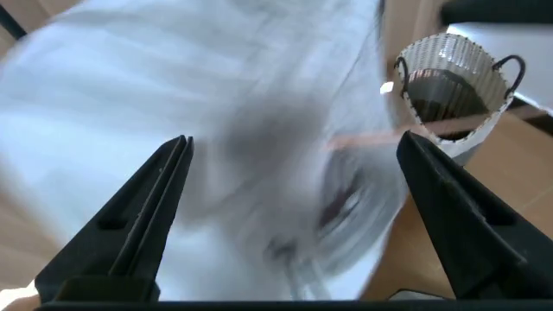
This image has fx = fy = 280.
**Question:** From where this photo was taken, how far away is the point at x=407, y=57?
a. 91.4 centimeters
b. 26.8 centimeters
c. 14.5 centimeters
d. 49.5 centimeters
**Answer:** a.

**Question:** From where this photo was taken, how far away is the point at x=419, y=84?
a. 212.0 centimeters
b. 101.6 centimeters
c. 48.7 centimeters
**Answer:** b.

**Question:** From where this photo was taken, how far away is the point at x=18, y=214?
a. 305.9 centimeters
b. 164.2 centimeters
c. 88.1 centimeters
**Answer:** c.

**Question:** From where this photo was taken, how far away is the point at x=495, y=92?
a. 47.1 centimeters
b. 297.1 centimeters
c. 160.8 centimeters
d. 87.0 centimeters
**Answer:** d.

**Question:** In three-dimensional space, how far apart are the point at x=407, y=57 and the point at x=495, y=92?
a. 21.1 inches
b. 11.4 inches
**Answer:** b.

